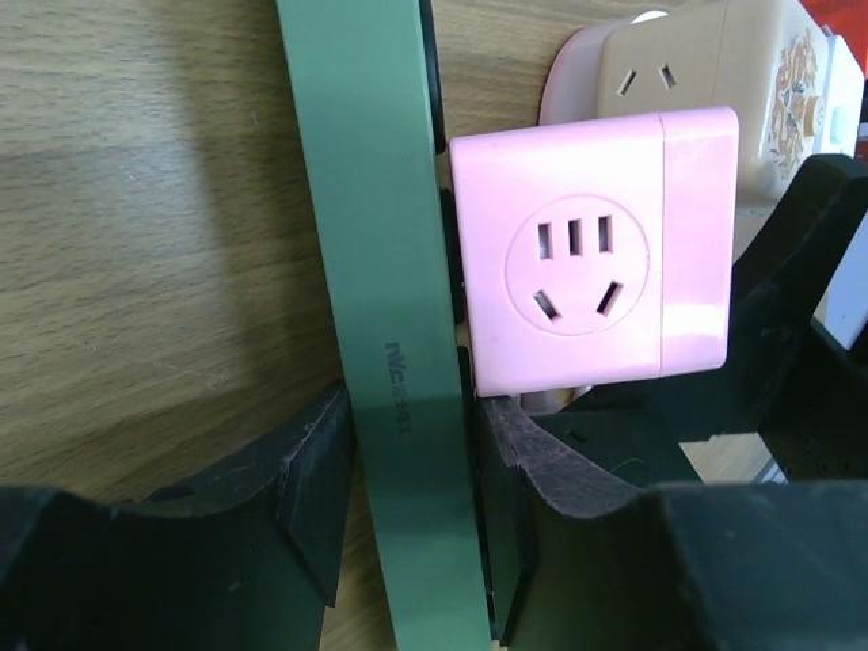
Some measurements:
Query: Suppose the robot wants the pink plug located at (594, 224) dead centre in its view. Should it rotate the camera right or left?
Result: right
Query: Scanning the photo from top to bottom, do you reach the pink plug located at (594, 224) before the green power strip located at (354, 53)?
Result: no
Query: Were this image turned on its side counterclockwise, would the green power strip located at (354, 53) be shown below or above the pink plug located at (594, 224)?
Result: below
